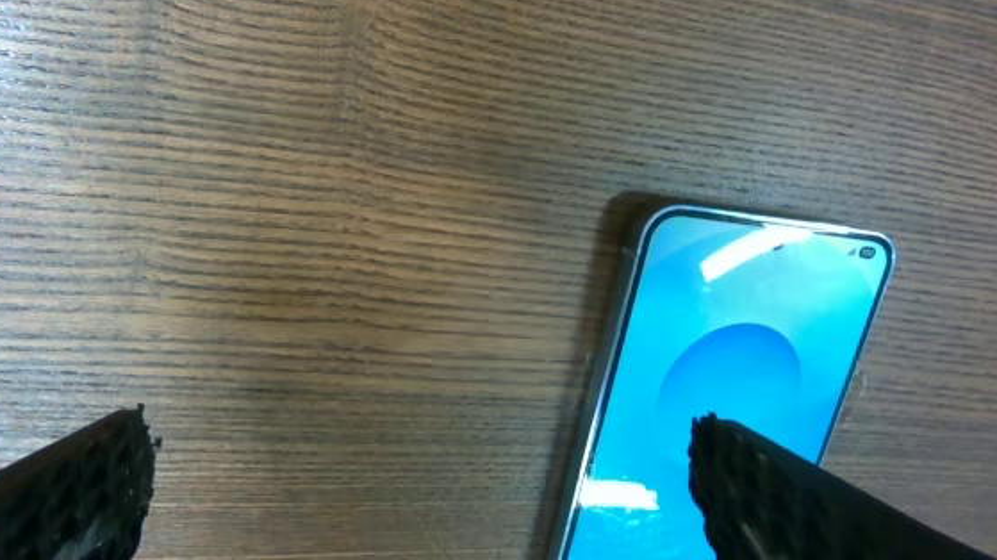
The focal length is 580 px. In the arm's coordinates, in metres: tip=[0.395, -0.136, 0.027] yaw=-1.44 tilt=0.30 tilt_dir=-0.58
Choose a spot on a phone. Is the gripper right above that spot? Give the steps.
Phone: pixel (749, 289)
Spot straight below the gripper: (396, 350)
Error right in the picture ≈ 0.084 m
Error up in the picture ≈ 0.012 m
Picture right, in the arm's axes = (cos(yaw), sin(yaw)) = (cos(-1.44), sin(-1.44)) = (0.130, -0.991)
Picture up, in the arm's axes = (-sin(yaw), cos(yaw)) = (0.991, 0.130)
Move = error right * picture right + error up * picture up = 0.084 * (0.130, -0.991) + 0.012 * (0.991, 0.130) = (0.023, -0.082) m
Goal = tip + move = (0.395, -0.136) + (0.023, -0.082) = (0.418, -0.218) m
Length of the move = sqrt(0.023^2 + (-0.082)^2) = 0.085 m
Lined up (within 0.02 m)? 0.085 >= 0.02, so no
